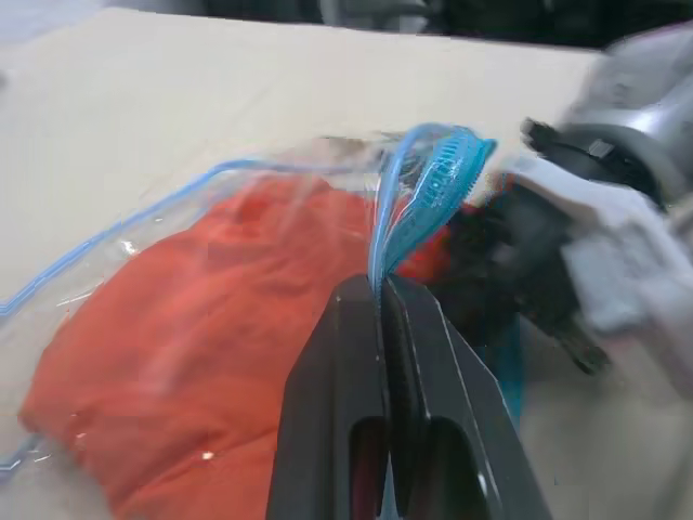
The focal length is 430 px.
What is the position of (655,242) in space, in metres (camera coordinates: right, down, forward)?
(0.089, -0.006, 0.122)

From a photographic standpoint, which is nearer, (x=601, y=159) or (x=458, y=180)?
(x=458, y=180)

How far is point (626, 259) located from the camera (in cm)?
12.6

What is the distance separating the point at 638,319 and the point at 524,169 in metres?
0.07

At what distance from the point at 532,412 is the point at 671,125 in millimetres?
139

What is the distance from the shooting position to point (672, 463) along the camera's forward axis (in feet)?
0.63

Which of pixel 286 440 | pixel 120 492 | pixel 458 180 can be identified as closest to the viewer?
pixel 286 440

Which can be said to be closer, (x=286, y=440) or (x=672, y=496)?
(x=286, y=440)

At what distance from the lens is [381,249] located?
10.0 centimetres

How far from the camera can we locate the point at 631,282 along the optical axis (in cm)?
12.1

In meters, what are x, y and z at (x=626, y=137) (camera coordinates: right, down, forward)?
(0.115, -0.051, 0.174)

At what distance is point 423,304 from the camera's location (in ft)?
0.25

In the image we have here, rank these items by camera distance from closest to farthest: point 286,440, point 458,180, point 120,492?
point 286,440, point 458,180, point 120,492

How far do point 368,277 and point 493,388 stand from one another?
0.04m

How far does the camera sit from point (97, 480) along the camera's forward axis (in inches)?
6.61

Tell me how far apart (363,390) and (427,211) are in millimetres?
58

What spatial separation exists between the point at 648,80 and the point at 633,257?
104 millimetres

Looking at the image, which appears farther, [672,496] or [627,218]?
[672,496]

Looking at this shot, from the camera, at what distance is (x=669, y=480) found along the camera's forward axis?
187 millimetres

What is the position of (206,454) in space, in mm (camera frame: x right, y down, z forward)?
(-55, 76, 166)

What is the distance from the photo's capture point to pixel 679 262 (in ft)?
0.38

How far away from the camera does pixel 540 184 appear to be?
0.15 meters

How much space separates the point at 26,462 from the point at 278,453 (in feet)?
0.68
